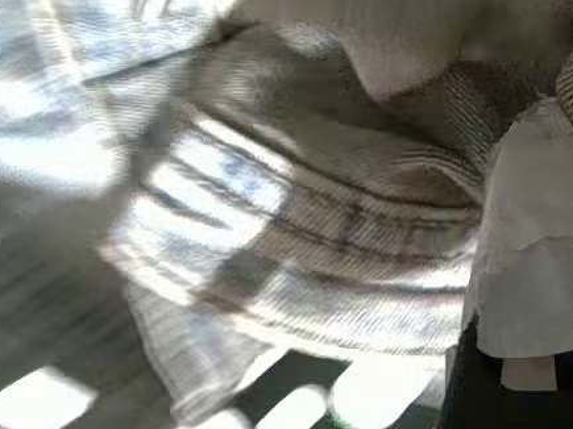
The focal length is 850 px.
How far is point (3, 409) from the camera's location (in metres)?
0.226

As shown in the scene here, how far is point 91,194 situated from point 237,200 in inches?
1.60

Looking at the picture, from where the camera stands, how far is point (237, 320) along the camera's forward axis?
0.709ft

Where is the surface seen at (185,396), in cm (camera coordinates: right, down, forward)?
(-2.3, 4.5, 22.9)

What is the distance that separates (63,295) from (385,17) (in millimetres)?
106

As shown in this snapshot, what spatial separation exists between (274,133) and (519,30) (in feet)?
0.191

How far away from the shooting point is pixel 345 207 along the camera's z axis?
0.644 feet

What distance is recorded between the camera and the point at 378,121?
0.200m

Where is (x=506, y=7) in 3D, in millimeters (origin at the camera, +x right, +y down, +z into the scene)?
(47, -45, 179)

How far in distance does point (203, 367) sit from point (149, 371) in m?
0.014

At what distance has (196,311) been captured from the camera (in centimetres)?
22.1

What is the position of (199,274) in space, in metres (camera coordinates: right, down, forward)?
(-0.019, 0.013, 0.211)

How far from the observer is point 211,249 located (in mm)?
206

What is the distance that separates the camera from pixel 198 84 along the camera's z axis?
20.0cm

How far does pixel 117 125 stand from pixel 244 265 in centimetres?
4.3

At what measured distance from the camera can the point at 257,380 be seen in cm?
22.5

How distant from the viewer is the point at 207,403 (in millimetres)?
227
